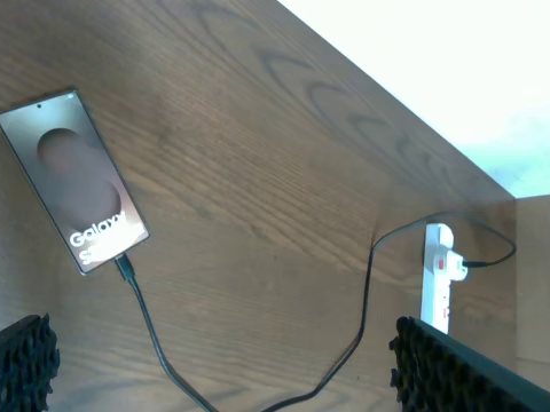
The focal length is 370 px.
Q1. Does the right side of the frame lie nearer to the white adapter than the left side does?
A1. Yes

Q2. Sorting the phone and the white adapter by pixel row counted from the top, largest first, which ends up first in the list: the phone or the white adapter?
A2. The white adapter

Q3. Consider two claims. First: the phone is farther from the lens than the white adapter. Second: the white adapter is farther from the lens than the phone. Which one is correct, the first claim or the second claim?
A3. The second claim

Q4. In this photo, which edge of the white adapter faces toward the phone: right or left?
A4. Left

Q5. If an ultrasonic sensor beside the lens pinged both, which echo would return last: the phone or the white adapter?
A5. The white adapter

